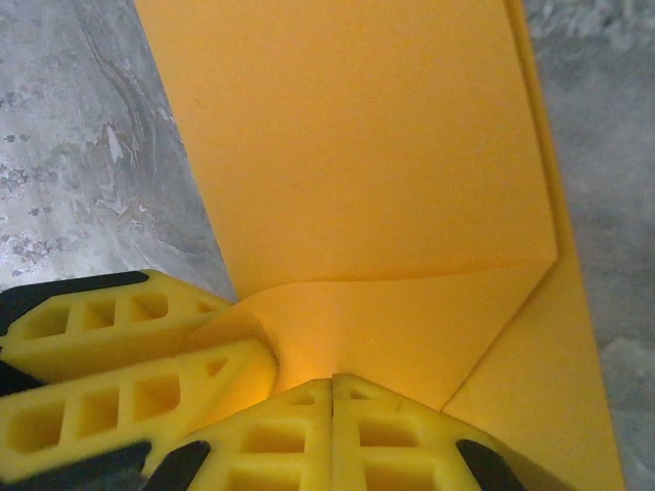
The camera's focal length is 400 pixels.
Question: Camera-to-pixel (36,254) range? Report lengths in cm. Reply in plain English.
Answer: Approximately 62.8 cm.

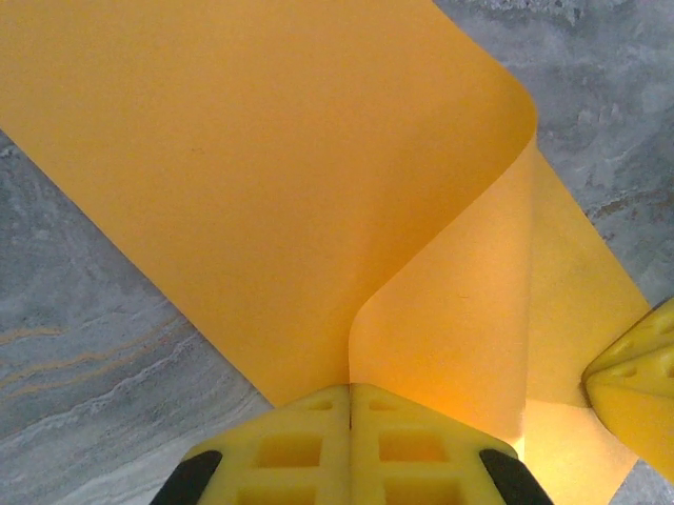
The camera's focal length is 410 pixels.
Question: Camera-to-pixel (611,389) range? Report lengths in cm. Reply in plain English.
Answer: Approximately 10.5 cm.

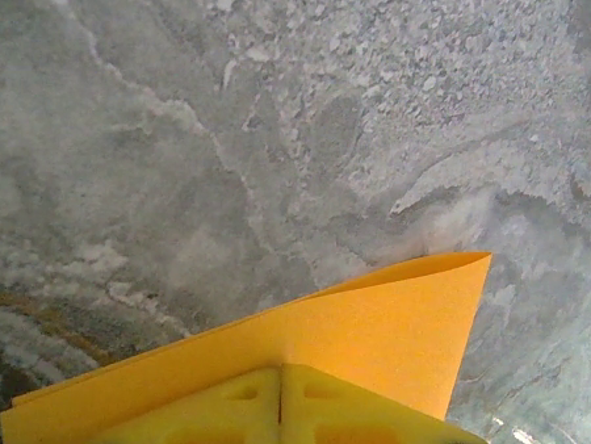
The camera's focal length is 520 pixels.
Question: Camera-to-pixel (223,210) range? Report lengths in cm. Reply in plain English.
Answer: Approximately 7.2 cm.

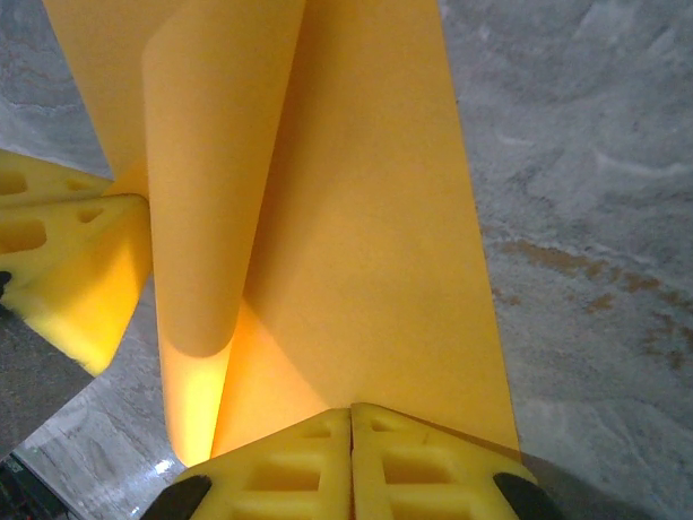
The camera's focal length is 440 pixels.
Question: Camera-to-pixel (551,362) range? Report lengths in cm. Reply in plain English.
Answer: Approximately 6.4 cm.

